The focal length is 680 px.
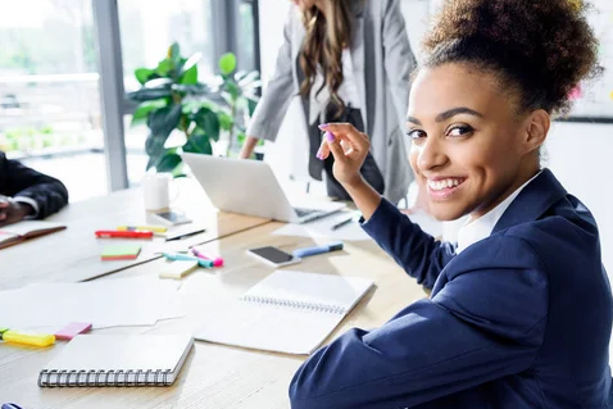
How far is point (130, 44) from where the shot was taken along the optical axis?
370cm

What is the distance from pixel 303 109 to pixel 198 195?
493 mm

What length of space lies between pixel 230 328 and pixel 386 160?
4.36 ft

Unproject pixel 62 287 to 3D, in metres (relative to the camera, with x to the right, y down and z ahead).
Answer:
(-0.47, 0.16, 1.31)

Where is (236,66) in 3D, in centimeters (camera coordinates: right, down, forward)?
(-45, -89, 436)

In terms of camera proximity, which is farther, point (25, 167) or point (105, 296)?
point (25, 167)

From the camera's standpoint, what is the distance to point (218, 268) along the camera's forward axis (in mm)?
1424

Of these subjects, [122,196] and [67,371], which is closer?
[67,371]

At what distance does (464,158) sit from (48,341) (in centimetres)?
69

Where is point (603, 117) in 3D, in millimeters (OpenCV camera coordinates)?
(1350, -397, 3016)

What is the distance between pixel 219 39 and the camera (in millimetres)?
4307

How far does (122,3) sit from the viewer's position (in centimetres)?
362

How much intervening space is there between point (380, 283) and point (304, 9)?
1.22 m

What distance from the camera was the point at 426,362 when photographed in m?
0.74

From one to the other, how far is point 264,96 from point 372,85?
1.26 ft

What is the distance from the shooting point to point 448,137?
2.88 ft

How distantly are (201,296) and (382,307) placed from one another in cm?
33

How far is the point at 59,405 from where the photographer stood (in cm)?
87

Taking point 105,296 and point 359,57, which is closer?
point 105,296

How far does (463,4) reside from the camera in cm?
91

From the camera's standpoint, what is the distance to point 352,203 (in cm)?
200

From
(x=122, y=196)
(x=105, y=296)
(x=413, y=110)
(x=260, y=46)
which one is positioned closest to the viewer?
(x=413, y=110)

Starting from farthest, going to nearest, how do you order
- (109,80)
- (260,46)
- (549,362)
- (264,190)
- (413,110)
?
(260,46) > (109,80) > (264,190) > (413,110) > (549,362)
